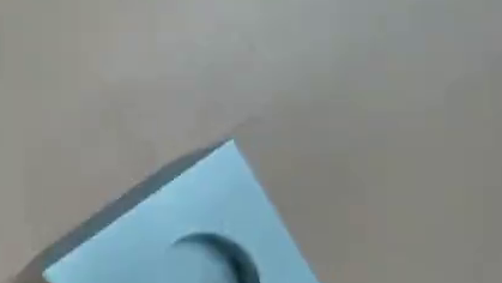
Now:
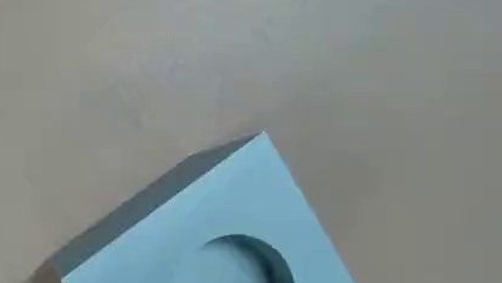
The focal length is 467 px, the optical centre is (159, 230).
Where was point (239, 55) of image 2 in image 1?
[213, 69]
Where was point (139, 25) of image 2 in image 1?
[120, 42]
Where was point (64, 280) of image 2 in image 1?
[45, 273]
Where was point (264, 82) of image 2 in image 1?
[237, 93]
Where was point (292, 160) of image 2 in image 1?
[265, 166]
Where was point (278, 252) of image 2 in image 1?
[244, 248]
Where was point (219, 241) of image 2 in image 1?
[191, 239]
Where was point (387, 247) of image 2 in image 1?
[356, 248]
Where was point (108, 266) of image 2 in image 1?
[87, 261]
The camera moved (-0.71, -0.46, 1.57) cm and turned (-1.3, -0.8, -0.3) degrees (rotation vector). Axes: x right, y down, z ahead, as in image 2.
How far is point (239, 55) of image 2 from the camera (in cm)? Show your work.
Same point in image 1: (213, 69)
Lens distortion: small
Corrected for the turn = (213, 69) rotated by (1.3, 0.8, 0.3) degrees = (221, 57)
Disparity in x = 221 − 239 = -18 px
Pixels from centre = 221 − 159 = 62 px
Depth = (focal length × move right − pixels from centre × move ahead) / disparity = (467 × (-0.71) − 62 × 1.57) / (-18) = (-331.57 − 97.34) / (-18) = -428.91 / (-18) = 23.8 cm
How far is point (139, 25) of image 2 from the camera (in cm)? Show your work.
Same point in image 1: (120, 42)
Lens distortion: small
Corrected for the turn = (120, 42) rotated by (1.3, 0.8, 0.3) degrees = (127, 30)
Disparity in x = 127 − 139 = -12 px
Pixels from centre = 127 − 159 = -32 px
Depth = (focal length × move right − pixels from centre × move ahead) / disparity = (467 × (-0.71) − (-32) × 1.57) / (-12) = (-331.57 − (-50.24)) / (-12) = -281.33 / (-12) = 23.4 cm
